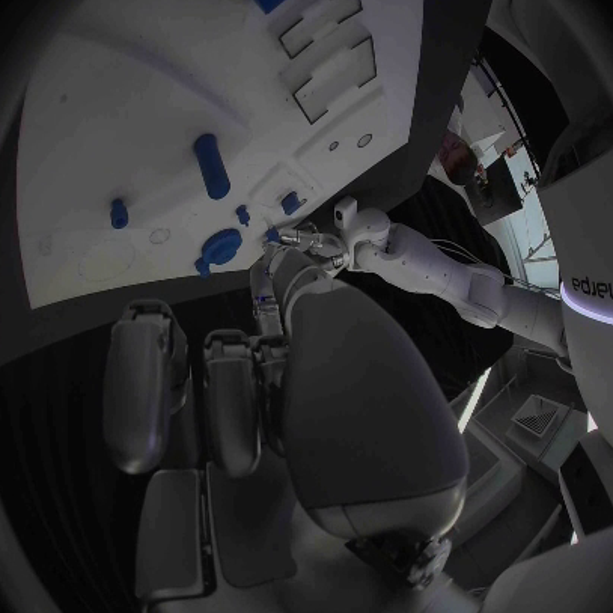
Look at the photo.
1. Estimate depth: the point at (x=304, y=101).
The point at (x=304, y=101) sits about 12.3 cm away.
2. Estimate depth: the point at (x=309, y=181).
The point at (x=309, y=181) sits about 26.2 cm away.
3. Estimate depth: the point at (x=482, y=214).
The point at (x=482, y=214) sits about 123.4 cm away.
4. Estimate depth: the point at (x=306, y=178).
The point at (x=306, y=178) sits about 25.2 cm away.
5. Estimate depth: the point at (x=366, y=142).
The point at (x=366, y=142) sits about 23.1 cm away.
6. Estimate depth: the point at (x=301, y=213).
The point at (x=301, y=213) sits about 35.1 cm away.
